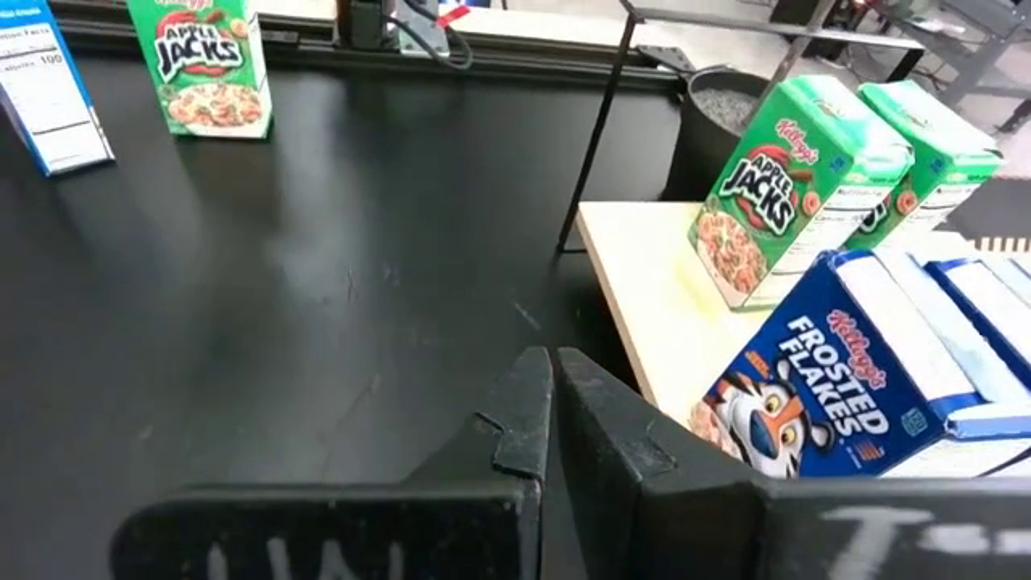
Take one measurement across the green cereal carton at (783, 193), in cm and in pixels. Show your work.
True span ≈ 12.6 cm
Edges: (711, 275), (862, 105)
Span in the image = √((862 − 711)² + (275 − 105)²) = 227 px
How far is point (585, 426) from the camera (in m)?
0.08
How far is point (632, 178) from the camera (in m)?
0.49
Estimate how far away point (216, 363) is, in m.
0.30
